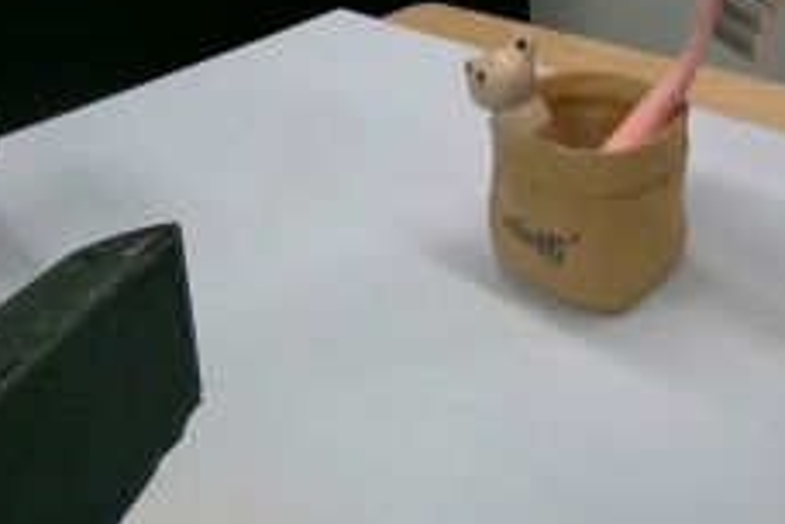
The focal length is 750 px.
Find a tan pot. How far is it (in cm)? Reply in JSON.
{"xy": [587, 212], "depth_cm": 27.9}
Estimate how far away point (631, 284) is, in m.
0.297
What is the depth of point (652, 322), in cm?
29.9
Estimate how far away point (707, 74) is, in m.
0.535
